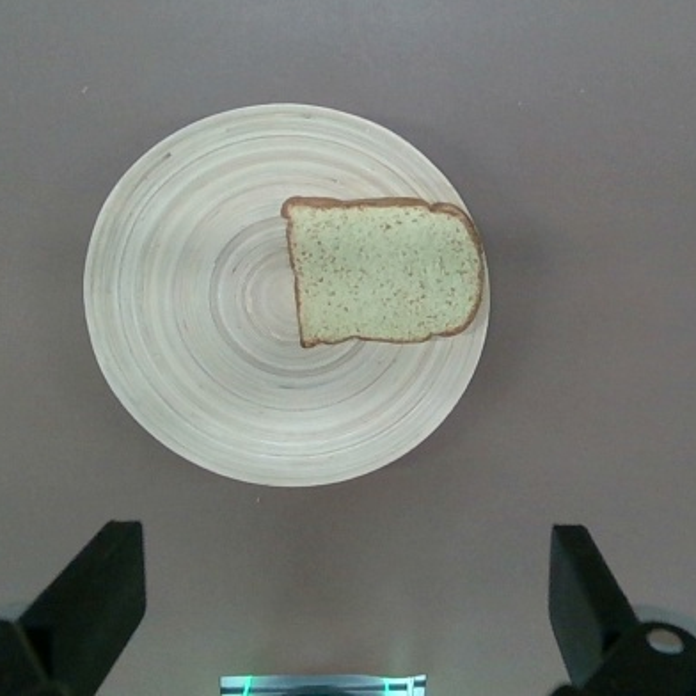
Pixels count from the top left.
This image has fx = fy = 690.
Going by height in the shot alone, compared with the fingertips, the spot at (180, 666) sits lower.
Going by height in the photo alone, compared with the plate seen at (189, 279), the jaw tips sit lower.
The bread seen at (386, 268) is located 35 centimeters from the end effector's fingertips.
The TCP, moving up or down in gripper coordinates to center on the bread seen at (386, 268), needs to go 4 centimeters up.
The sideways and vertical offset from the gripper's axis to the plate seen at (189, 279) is 15 centimeters to the left and 3 centimeters up.
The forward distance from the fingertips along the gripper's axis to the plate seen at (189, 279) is 37 centimeters.
